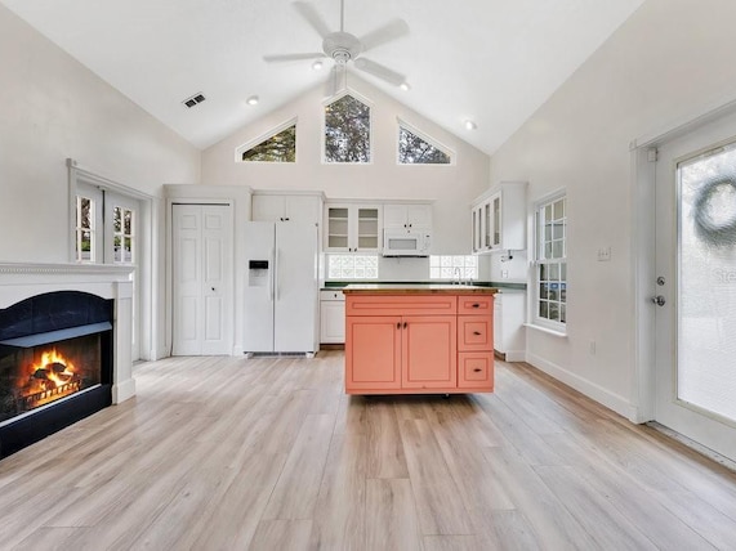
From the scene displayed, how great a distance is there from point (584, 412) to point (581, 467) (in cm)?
93

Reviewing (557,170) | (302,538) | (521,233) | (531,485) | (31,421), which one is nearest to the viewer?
(302,538)

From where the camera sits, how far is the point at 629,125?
8.25 feet

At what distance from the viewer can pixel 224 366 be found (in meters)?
4.22

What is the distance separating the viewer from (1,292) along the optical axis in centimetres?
208

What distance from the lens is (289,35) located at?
3930 millimetres

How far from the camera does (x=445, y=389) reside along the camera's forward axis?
9.54 ft

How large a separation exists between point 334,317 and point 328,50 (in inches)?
131

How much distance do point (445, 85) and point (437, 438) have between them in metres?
4.10

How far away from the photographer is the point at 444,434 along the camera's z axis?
7.65 ft

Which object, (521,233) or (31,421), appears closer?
(31,421)

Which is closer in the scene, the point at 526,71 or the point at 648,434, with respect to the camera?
the point at 648,434

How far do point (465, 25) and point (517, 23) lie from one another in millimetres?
485

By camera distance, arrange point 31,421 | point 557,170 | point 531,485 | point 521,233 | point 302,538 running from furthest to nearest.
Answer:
point 521,233, point 557,170, point 31,421, point 531,485, point 302,538

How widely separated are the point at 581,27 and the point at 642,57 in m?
0.65

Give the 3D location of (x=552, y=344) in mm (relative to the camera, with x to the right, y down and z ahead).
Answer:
(1917, 716, 3667)

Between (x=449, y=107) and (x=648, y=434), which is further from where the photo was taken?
(x=449, y=107)

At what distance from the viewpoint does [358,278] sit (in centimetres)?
571

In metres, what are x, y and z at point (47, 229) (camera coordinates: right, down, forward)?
(-2.54, -0.36, 2.93)

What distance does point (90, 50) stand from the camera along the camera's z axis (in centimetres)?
320

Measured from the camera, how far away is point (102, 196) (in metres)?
3.77

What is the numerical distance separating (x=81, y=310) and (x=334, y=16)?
3608 millimetres

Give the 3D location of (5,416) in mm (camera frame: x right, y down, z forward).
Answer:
(-2082, 813, 2136)
